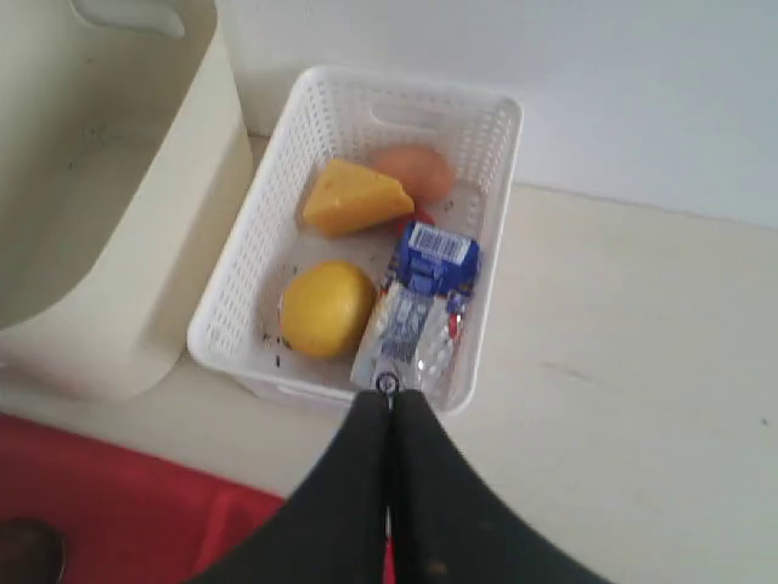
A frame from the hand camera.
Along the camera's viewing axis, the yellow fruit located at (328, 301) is 34.7 cm out.
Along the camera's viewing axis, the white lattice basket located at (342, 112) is 41.6 cm out.
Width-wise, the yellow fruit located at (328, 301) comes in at 5.2 cm.
